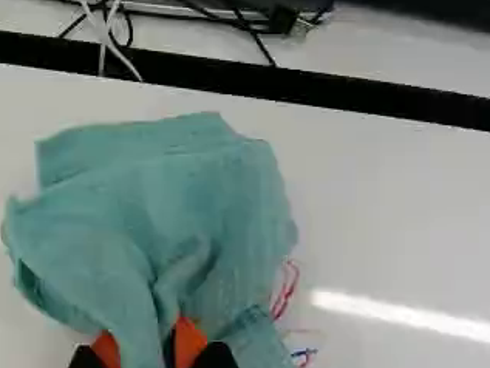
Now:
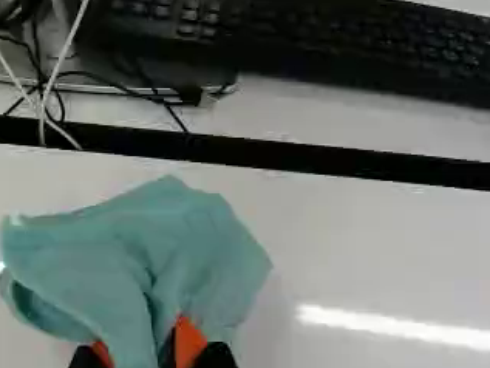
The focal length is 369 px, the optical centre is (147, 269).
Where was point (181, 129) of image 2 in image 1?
[268, 61]
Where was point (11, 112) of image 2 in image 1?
[68, 34]
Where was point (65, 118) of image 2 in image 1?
[132, 43]
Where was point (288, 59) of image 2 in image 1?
out of view
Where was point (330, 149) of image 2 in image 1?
[442, 93]
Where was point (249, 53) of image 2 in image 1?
out of view
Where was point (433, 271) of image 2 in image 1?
out of view
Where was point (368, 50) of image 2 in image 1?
out of view
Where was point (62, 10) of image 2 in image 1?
out of view
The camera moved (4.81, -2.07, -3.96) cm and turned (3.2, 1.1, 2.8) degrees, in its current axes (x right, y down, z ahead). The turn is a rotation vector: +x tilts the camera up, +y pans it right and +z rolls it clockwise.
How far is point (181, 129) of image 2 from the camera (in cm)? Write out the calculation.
Match in image 1: (268, 61)
Lens distortion: small
Corrected for the turn = (268, 61) rotated by (-3.2, -1.1, -2.8) degrees = (247, 83)
Shift in x = 247 − 181 = 66 px
Pixels from centre = 247 − 147 = 100 px
Depth = (focal length × move right − pixels from centre × move ahead) ÷ shift = (369 × 4.81 − 100 × (-3.96)) ÷ 66 = (1774.89 − (-396)) ÷ 66 = 2170.89 ÷ 66 = 32.9 cm
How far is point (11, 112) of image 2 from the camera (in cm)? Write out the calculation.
Match in image 1: (68, 34)
Lens distortion: small
Corrected for the turn = (68, 34) rotated by (-3.2, -1.1, -2.8) degrees = (53, 65)
Shift in y = 65 − 112 = -47 px
Pixels from centre = 65 − 269 = -204 px
Depth = (focal length × move down − pixels from centre × move ahead) ÷ shift = (369 × (-2.07) − (-204) × (-3.96)) ÷ (-47) = (-763.83 − 807.84) ÷ (-47) = -1571.67 ÷ (-47) = 33.4 cm
